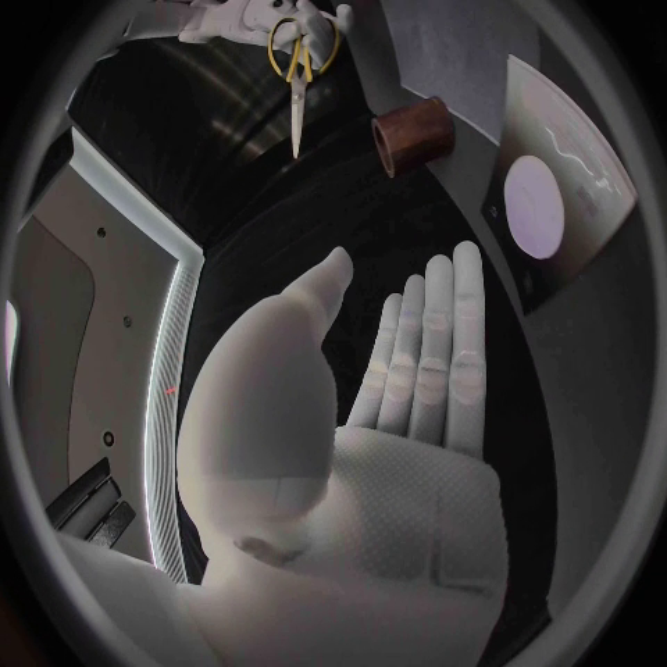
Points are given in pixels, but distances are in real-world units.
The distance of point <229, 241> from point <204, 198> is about 34.9 centimetres.
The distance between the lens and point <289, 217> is 101.6 centimetres.
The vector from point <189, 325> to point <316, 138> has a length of 144.9 centimetres.
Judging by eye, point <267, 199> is 120.5 centimetres from the camera.
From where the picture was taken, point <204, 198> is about 109.2 centimetres away.
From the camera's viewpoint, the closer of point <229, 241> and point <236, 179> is point <236, 179>.
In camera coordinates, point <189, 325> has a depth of 122.3 centimetres.
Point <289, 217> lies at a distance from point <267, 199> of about 38.4 centimetres.
